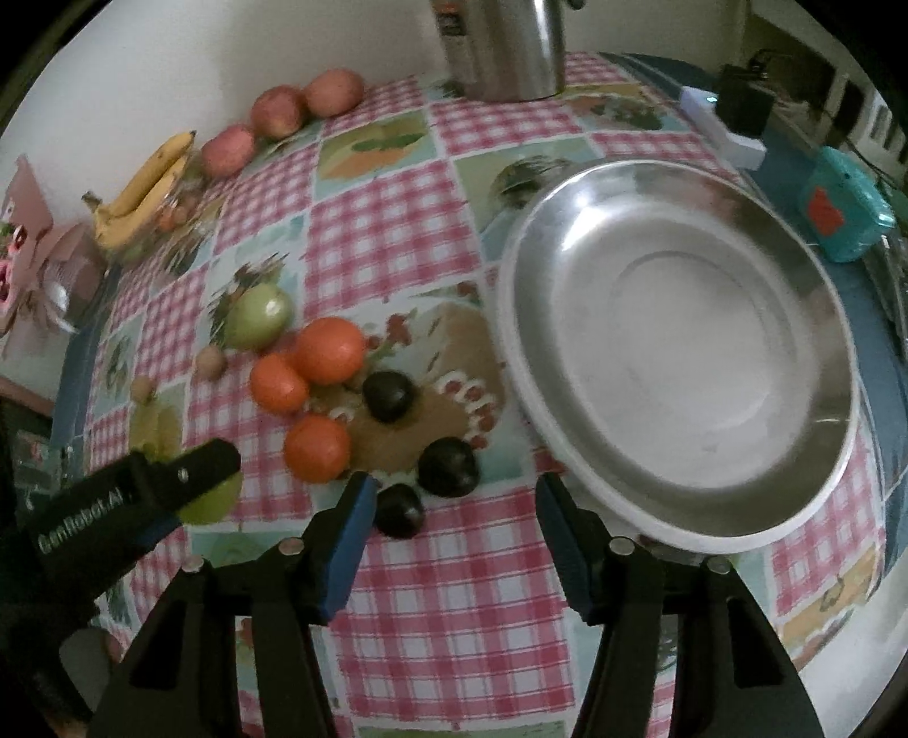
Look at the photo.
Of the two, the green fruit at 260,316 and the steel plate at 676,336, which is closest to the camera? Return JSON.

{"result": "steel plate"}

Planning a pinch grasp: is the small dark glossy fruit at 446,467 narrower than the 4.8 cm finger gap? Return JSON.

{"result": true}

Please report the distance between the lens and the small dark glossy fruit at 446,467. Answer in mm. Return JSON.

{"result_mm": 146}

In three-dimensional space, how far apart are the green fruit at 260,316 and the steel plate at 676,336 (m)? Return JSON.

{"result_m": 0.240}

